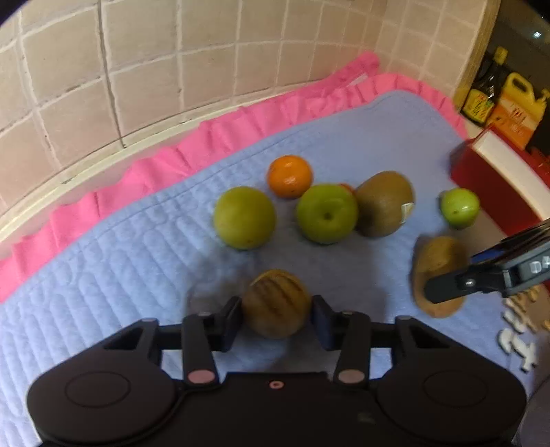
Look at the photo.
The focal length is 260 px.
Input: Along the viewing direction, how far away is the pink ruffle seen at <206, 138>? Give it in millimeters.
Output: About 247 millimeters
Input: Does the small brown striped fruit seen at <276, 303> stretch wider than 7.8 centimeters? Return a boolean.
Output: False
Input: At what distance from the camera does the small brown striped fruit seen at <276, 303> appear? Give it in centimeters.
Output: About 12.8 centimeters
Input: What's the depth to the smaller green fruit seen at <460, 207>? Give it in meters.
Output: About 0.230 meters
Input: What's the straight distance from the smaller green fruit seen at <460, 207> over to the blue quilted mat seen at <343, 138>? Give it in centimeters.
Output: About 17.2 centimeters
